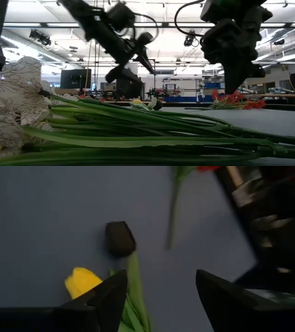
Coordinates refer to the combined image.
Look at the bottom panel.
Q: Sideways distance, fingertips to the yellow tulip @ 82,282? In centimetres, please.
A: 7.4 cm left
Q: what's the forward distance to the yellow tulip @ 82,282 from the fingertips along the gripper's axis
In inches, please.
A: approximately 1.1 in
